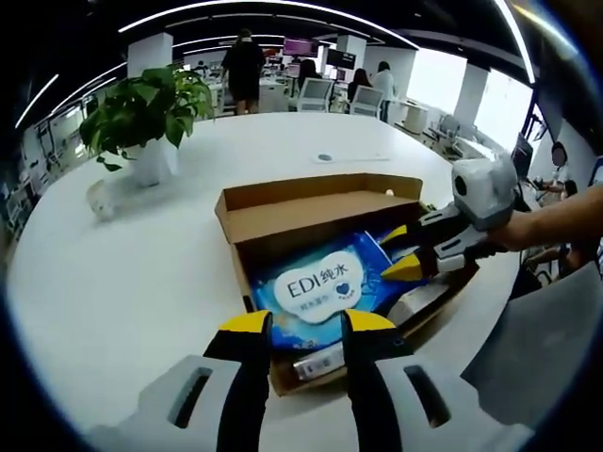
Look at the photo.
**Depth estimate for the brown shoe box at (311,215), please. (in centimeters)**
about 27.0 cm

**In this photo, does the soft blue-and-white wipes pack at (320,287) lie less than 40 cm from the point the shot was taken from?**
yes

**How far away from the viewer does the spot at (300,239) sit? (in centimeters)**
about 23.5 cm

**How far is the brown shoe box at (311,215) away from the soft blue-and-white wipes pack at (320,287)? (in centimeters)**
about 9.8 cm

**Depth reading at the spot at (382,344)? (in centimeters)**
about 7.2 cm

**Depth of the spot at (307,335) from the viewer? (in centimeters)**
about 19.4 cm

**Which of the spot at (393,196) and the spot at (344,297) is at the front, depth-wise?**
the spot at (344,297)

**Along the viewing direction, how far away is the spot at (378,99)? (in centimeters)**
about 249.9 cm

